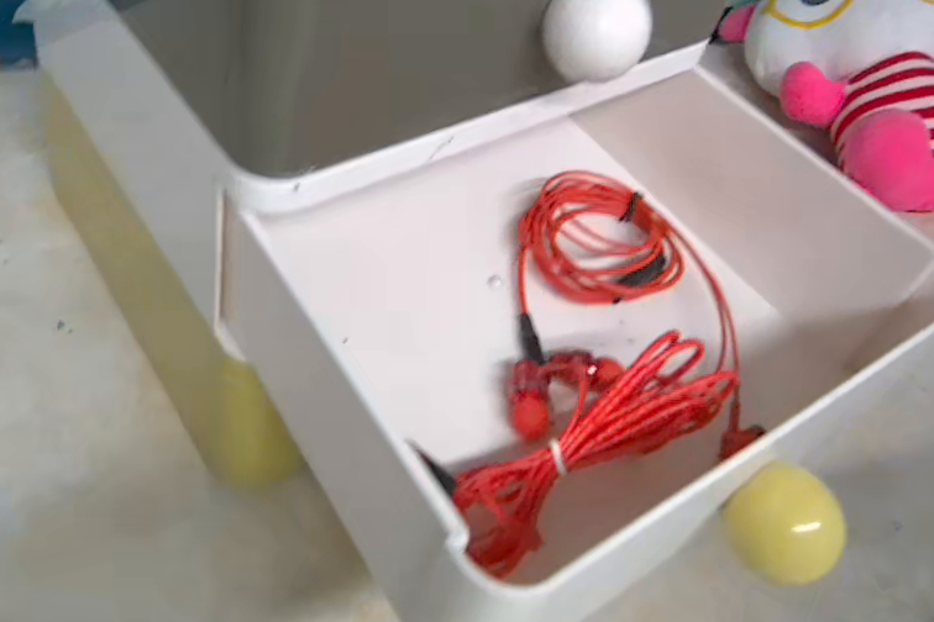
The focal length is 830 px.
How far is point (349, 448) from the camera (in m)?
0.205
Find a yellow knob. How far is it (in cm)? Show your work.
Location: (780, 517)
Endpoints: (749, 565), (827, 488)
Size in the image = sqrt((827 - 749)**2 + (565 - 488)**2) = 110 px
Actual size ~ 2.7 cm
Distance = focal length * actual size / size in the image = 830 * 2.7 / 110 = 20.4 cm
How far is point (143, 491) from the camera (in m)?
0.310
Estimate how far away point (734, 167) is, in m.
0.316
